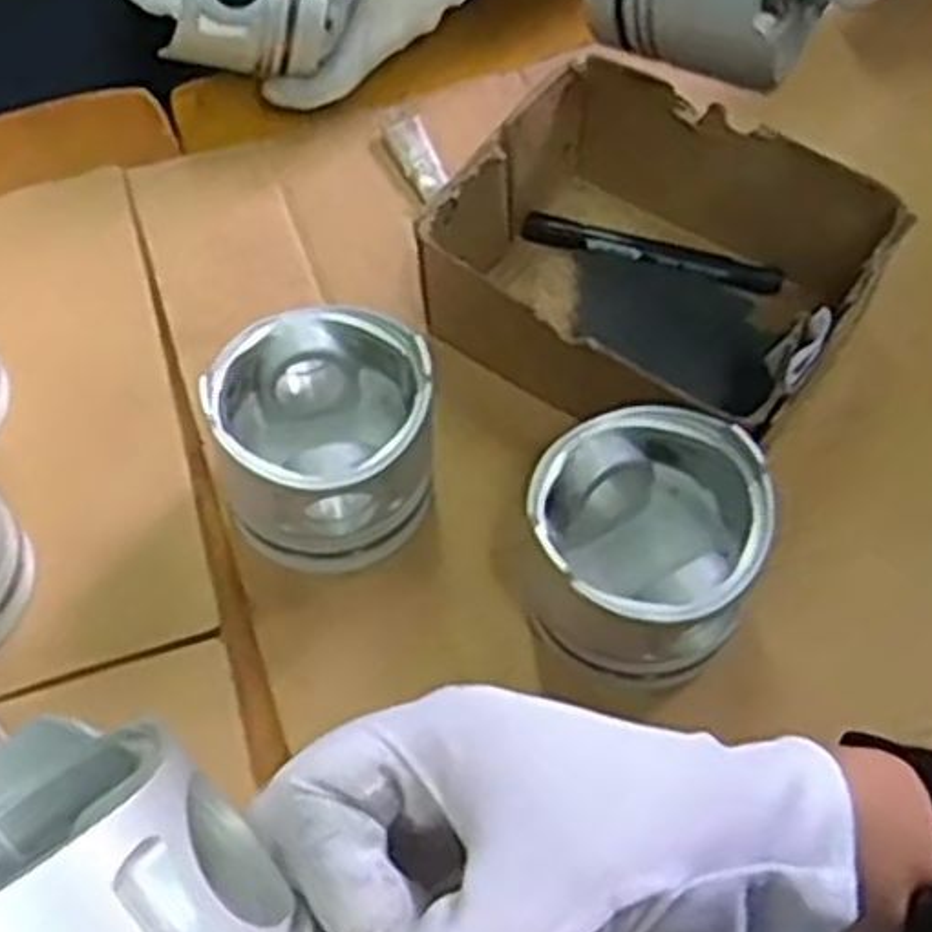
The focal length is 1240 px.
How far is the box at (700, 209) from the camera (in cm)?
64.0
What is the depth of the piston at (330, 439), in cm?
59.7
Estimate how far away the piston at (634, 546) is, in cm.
56.1
